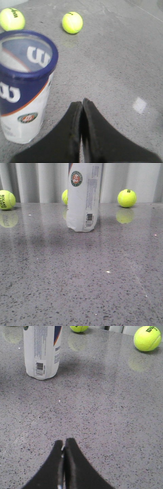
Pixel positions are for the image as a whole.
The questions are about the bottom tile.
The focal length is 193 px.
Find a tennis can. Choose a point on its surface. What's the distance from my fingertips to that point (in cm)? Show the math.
Where the fingertips would meet: pixel (68, 453), depth ≈ 11.7 cm
Tennis can: pixel (41, 343), depth ≈ 31.5 cm
Forward = object depth − fingertip depth = 31.5 − 11.7 = 19.8 cm
Right of the fingertips ≈ -4.3 cm
Down from the fingertips ≈ -12.5 cm
Straight-line distance = √(forward² + right² + down²) = √(19.8² + (-4.3)² + (-12.5)²) = 23.8 cm
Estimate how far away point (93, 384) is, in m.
0.39
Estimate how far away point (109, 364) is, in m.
0.46
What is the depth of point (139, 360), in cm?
47.4
